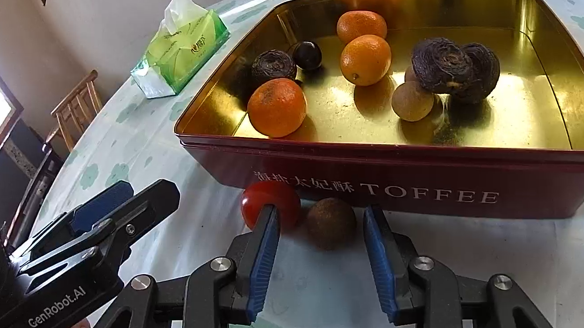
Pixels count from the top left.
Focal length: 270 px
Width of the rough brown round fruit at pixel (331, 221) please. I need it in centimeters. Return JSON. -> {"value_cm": 2.4}
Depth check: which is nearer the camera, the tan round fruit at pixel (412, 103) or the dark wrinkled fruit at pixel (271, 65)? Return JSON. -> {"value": "tan round fruit"}
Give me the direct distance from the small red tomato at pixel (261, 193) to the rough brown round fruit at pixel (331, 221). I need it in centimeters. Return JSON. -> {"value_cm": 3.7}
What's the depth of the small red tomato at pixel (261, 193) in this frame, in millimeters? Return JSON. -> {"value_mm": 130}
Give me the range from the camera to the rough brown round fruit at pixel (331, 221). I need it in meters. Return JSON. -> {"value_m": 0.117}
